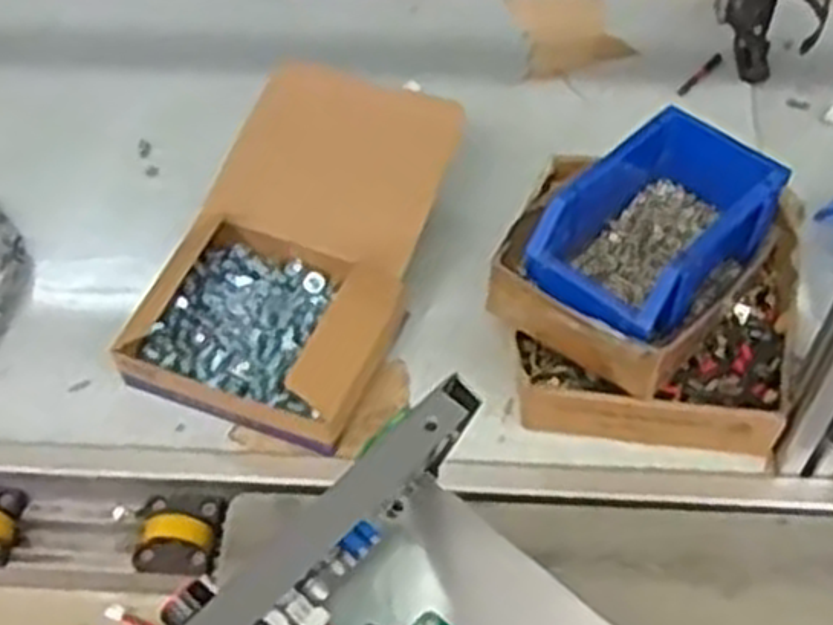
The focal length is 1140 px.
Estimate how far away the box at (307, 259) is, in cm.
83.9
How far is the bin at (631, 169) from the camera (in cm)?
77.2
